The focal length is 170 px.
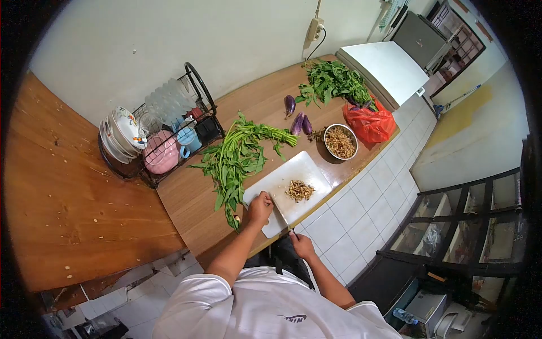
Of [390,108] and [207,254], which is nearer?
[207,254]

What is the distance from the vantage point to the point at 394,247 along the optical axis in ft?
4.381

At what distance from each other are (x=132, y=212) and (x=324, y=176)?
0.808m

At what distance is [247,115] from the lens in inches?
32.02

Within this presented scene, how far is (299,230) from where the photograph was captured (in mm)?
1446

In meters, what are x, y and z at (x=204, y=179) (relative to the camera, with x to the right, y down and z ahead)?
(-0.292, 0.004, 0.738)

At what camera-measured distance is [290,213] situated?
0.728m

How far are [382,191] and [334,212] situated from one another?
63.7 cm

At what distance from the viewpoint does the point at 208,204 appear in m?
0.721

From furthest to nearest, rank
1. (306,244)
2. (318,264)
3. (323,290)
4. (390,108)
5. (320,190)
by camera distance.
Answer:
1. (390,108)
2. (320,190)
3. (306,244)
4. (318,264)
5. (323,290)

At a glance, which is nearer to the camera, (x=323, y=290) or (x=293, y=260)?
(x=323, y=290)

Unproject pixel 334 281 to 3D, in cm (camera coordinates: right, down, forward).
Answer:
(20.4, 32.7, 44.9)

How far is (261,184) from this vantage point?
74.5 cm

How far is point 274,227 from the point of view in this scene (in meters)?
0.724

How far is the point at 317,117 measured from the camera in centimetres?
83.7

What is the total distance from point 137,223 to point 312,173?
2.449 feet

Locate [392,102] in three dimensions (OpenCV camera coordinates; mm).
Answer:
(788, -482, 820)

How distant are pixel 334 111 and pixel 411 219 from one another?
5.312ft

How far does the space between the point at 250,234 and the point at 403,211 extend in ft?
6.310

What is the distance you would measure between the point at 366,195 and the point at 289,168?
1.215 meters

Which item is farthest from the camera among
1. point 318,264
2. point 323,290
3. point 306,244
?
point 306,244

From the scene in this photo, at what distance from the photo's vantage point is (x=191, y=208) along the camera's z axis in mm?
705

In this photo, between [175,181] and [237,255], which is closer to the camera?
[237,255]
